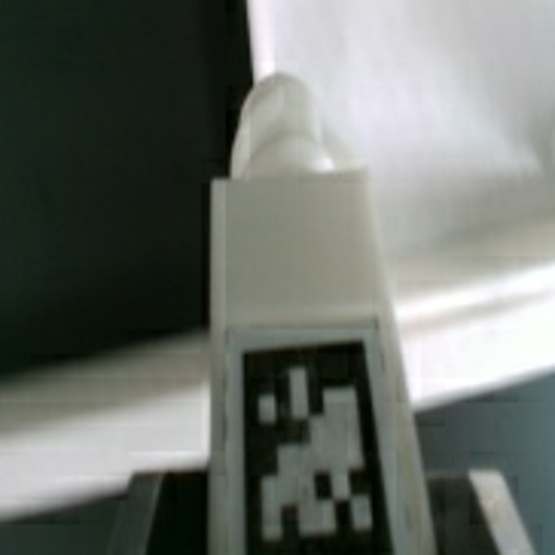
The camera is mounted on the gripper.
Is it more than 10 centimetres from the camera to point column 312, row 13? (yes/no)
yes
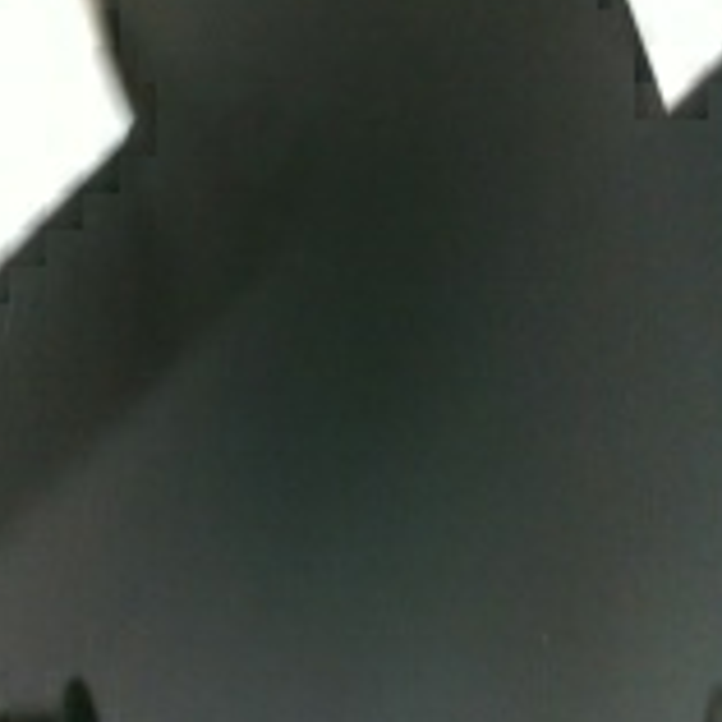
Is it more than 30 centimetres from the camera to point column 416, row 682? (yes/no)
no
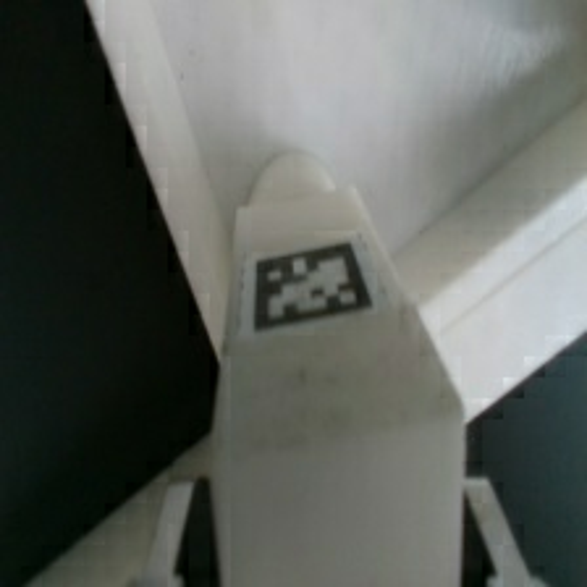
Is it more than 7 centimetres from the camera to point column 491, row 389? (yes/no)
yes
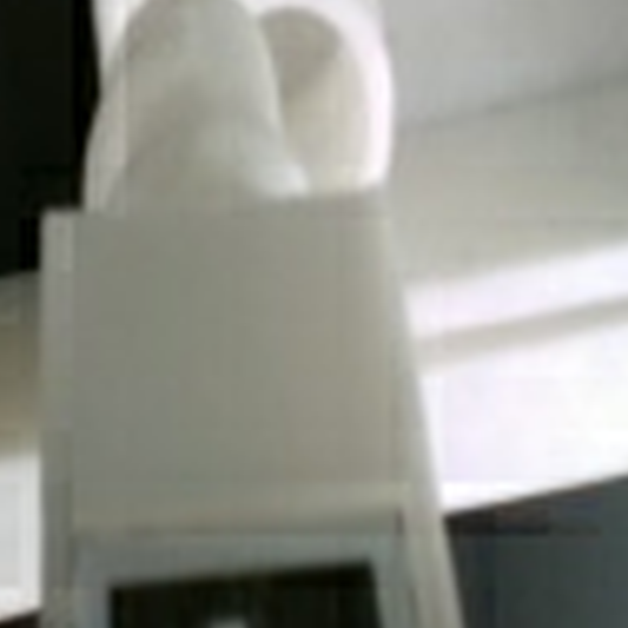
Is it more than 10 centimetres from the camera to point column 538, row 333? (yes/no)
yes
